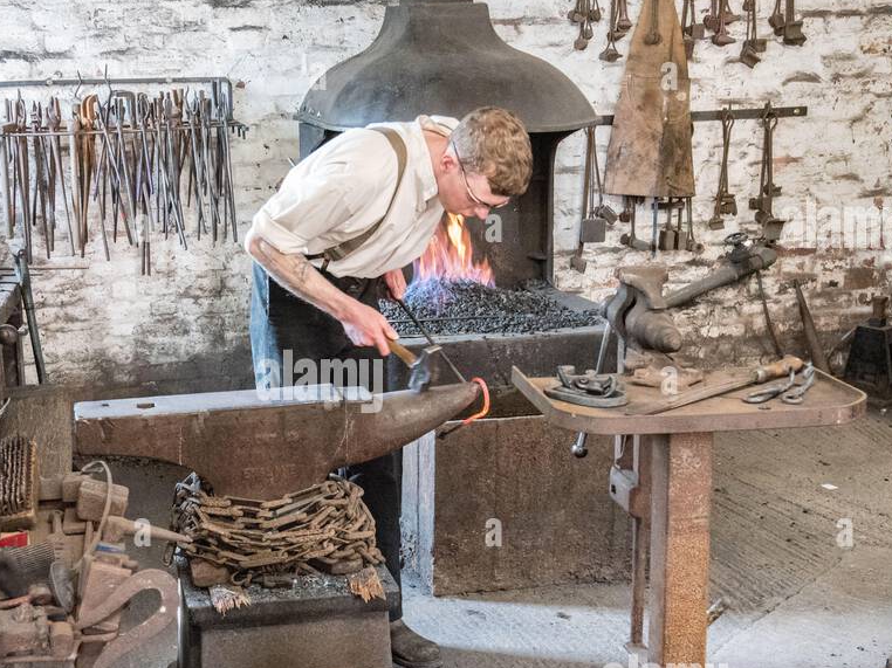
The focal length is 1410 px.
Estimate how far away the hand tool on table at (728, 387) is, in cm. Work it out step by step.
Opposite edges: (642, 414), (802, 361)
Real size ≈ 36.3 cm
Apparent size = sqrt((802 - 642)^2 + (414 - 361)^2) = 169 px
Depth = focal length * real size / apparent size = 1410 * 36.3 / 169 = 302.9 cm
